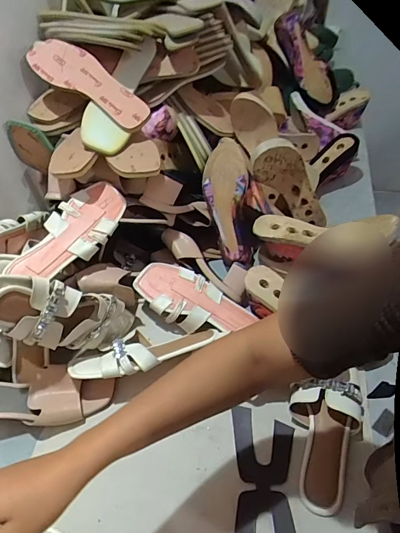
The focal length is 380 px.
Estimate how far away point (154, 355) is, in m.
0.590
